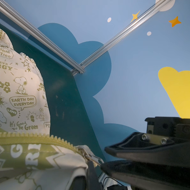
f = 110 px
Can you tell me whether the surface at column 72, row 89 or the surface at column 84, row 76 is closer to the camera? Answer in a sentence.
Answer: Of the two, the surface at column 72, row 89 and the surface at column 84, row 76, the one nearest the camera is the surface at column 72, row 89.
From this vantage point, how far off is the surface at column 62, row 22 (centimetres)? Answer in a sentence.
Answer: The estimated depth of the surface at column 62, row 22 from the camera is 54.7 centimetres.
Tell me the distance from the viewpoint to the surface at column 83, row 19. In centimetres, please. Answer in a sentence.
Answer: Measured from the camera, the surface at column 83, row 19 is 58.8 centimetres away.
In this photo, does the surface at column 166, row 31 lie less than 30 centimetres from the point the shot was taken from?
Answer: nope
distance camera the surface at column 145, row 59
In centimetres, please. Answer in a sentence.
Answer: In this image, the depth of the surface at column 145, row 59 is roughly 73.6 centimetres.
